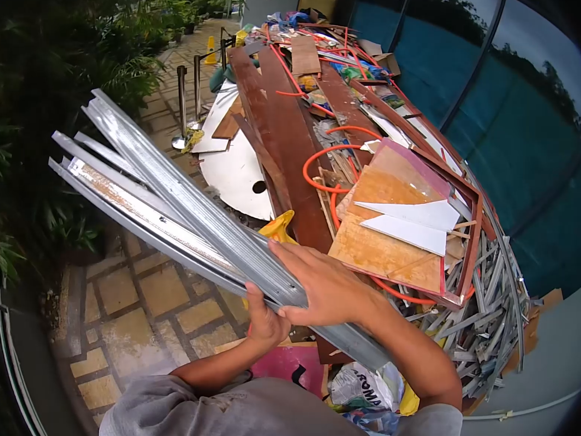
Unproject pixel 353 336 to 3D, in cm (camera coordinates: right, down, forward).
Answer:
(11.7, 21.3, 36.6)

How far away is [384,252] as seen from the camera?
887 mm

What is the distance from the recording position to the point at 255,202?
5.642 feet

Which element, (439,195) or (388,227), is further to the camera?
(439,195)

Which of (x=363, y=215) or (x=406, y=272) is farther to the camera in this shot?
(x=363, y=215)

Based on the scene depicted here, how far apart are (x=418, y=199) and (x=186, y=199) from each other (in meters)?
1.03

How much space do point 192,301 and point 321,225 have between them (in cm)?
94.6

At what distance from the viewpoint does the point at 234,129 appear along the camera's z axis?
84.72 inches

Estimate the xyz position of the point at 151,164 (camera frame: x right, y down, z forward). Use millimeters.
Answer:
(-211, -84, 296)

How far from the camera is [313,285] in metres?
0.30

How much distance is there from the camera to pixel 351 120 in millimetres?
1381

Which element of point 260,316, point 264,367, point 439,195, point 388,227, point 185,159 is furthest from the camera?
point 185,159

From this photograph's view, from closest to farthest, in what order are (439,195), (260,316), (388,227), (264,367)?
(260,316)
(388,227)
(439,195)
(264,367)

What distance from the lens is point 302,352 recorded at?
1266 millimetres

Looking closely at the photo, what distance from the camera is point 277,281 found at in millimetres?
338

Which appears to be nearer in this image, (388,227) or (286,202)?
(388,227)

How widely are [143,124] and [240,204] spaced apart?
1882mm

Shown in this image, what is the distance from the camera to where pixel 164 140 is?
7.188 feet

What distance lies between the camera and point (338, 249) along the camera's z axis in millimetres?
900

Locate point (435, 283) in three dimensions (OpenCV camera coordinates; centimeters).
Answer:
(58.9, 25.9, 76.2)

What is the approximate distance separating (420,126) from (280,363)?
229.3 centimetres

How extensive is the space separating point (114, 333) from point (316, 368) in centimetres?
132.7

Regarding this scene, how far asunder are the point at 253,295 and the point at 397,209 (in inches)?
32.92
